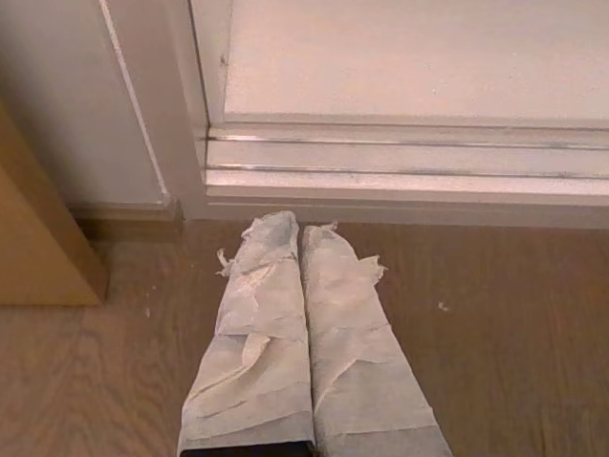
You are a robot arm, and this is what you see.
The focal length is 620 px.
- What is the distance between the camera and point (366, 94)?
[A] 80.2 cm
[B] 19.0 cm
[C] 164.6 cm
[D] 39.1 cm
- [A] 80.2 cm
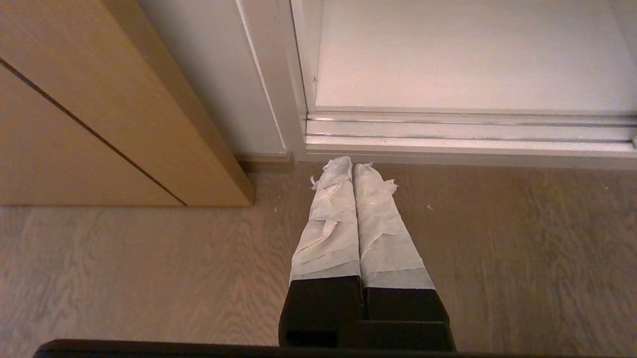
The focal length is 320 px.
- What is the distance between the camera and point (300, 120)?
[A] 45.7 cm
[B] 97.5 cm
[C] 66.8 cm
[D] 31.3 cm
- [C] 66.8 cm
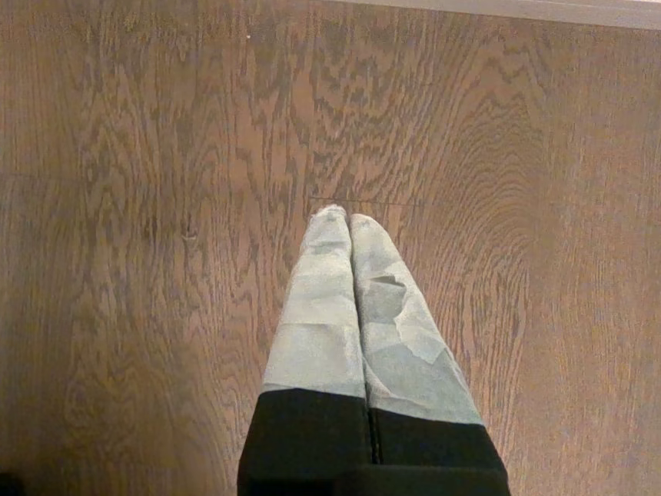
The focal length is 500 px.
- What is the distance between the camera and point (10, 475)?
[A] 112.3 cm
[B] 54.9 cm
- [B] 54.9 cm
